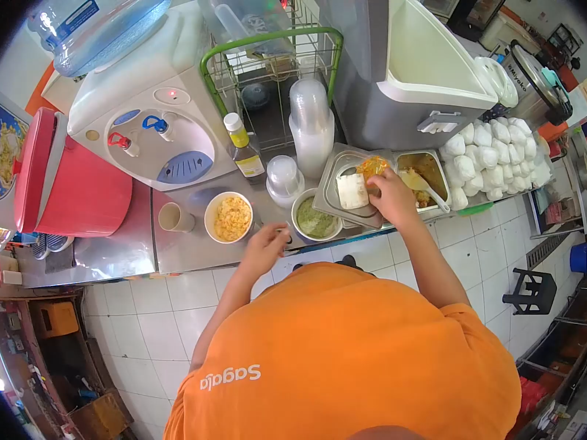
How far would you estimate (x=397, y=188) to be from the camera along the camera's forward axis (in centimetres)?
39.9

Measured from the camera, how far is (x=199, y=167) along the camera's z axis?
21.60 inches

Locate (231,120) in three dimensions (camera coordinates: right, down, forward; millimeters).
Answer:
(-114, -181, 374)

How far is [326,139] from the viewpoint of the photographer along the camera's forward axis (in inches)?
18.56

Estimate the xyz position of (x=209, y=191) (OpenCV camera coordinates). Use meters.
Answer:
(-0.268, -0.092, 0.682)

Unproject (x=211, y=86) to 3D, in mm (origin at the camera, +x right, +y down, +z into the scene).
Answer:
(-146, -234, 327)

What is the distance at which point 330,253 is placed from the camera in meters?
1.424

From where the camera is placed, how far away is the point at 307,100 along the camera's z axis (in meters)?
0.348

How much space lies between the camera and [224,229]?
0.580 m

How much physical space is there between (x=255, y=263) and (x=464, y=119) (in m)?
0.545

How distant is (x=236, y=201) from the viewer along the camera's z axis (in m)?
0.582

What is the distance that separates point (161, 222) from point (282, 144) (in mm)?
400

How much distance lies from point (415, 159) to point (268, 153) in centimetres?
44.3

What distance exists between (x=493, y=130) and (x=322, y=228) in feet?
2.453

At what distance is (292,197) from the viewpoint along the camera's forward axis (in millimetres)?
555

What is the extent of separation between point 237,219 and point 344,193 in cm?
28.0

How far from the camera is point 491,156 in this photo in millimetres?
460

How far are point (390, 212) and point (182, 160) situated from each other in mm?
530
